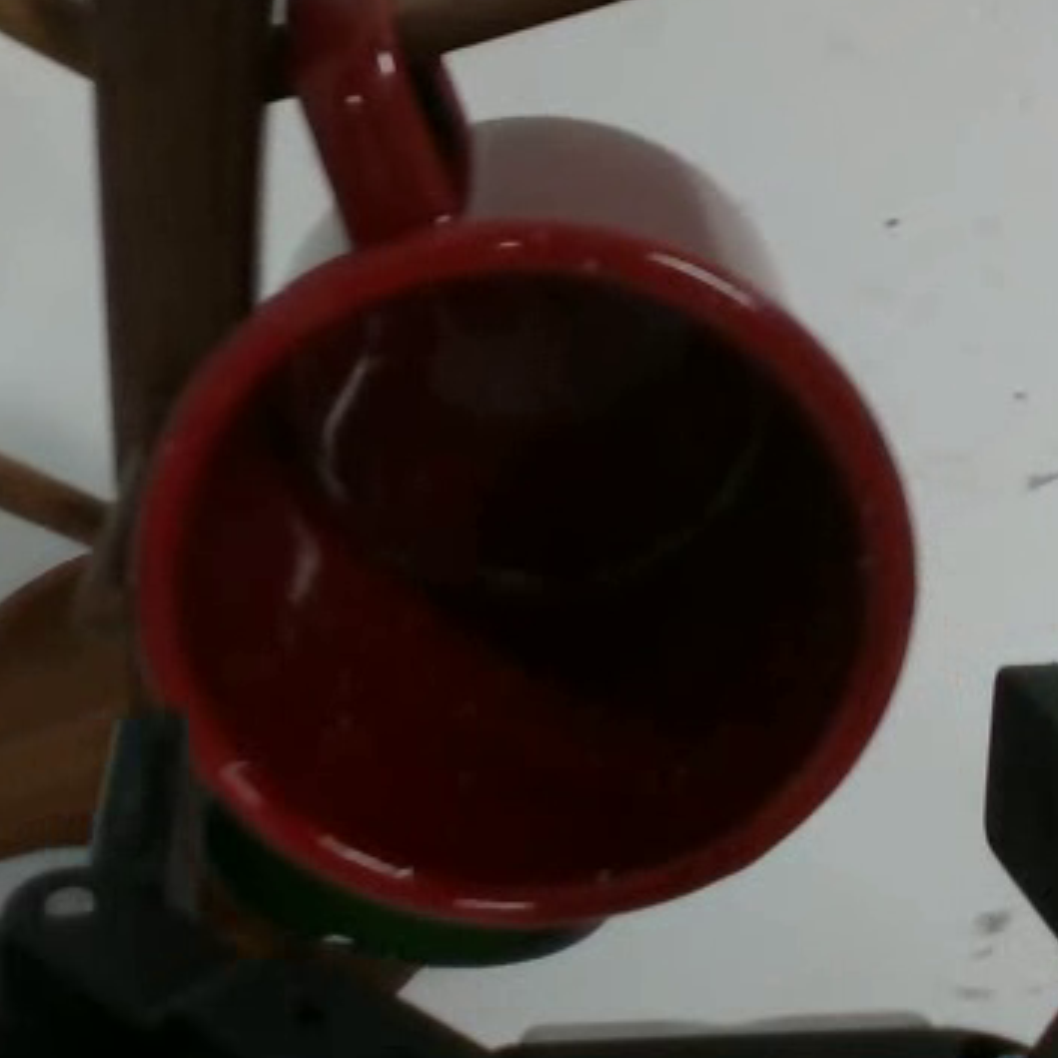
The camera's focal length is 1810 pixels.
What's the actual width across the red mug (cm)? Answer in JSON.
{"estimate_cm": 9.1}
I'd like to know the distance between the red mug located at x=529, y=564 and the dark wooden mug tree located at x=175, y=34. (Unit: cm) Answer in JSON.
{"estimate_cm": 12.0}
